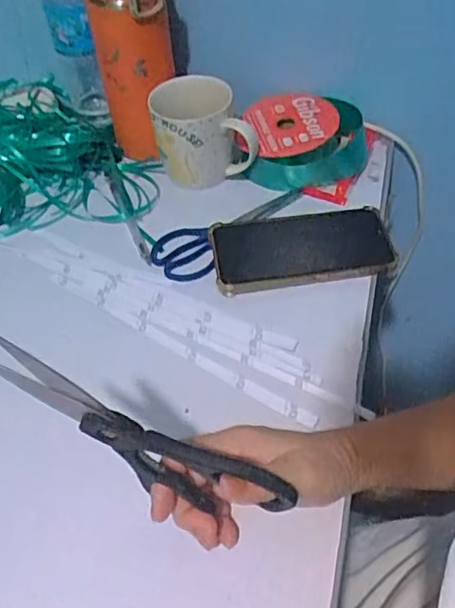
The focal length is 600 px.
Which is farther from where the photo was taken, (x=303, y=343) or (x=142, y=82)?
(x=142, y=82)

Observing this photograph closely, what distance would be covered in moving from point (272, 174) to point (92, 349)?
266mm

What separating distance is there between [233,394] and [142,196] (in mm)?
275

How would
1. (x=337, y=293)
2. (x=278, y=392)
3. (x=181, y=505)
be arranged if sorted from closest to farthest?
1. (x=181, y=505)
2. (x=278, y=392)
3. (x=337, y=293)

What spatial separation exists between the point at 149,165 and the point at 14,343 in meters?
0.253

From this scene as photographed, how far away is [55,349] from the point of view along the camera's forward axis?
523mm

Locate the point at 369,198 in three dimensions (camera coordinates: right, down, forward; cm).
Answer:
(14.5, -10.7, 61.1)

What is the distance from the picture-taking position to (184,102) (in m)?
0.626

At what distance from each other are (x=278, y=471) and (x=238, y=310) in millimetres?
207

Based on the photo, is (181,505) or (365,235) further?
(365,235)

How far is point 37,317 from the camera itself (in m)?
0.551

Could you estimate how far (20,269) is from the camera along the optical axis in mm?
591

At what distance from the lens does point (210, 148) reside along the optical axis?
0.605 metres

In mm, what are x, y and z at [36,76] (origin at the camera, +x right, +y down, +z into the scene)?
(-242, -289, 767)

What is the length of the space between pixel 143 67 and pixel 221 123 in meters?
0.098

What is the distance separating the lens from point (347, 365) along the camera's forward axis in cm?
48.6

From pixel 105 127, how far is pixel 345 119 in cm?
27.9

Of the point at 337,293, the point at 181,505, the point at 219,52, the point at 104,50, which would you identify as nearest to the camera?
the point at 181,505

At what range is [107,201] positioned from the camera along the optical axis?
64.5cm

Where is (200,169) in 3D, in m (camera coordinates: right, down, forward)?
(-0.028, -0.141, 0.633)

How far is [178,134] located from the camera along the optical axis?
59.1 cm

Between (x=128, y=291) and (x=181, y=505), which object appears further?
(x=128, y=291)

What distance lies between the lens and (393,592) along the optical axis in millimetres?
482
